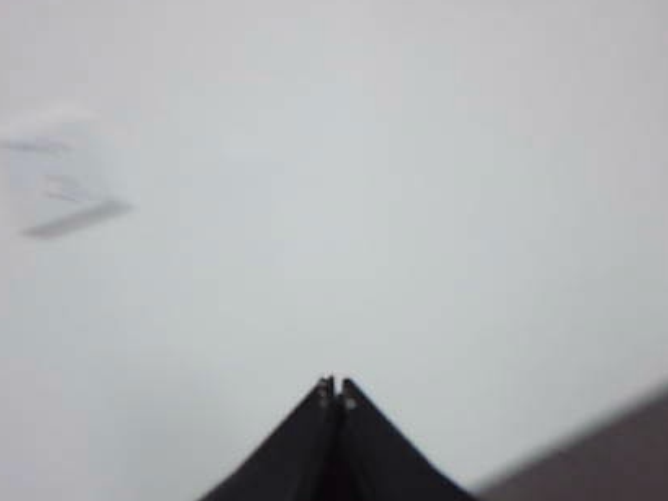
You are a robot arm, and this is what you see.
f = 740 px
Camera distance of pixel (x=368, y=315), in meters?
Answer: The camera is 0.845 m from pixel (x=368, y=315).
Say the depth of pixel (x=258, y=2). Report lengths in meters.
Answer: Looks like 0.744 m.
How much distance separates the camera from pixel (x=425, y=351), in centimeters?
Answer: It's 87.8 cm away.
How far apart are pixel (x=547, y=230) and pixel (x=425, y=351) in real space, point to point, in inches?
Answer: 8.3 in or so.
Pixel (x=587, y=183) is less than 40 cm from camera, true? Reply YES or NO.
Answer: NO.
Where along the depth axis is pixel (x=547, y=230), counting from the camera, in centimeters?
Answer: Close to 90.4 cm.
